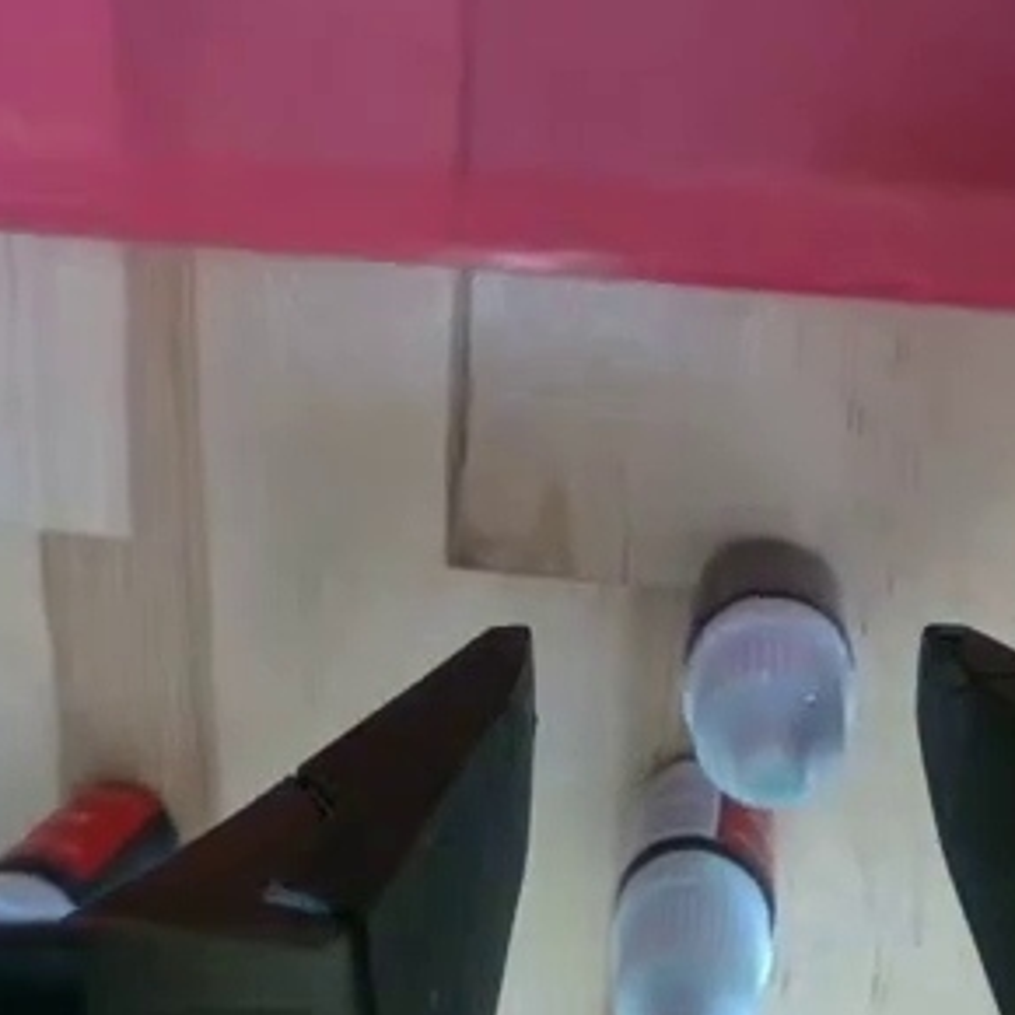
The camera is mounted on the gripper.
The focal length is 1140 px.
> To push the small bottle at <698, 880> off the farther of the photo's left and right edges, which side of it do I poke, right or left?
right
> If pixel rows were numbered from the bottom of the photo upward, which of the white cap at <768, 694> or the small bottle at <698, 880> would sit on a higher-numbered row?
the white cap
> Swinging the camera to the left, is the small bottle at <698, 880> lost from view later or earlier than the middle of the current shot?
earlier
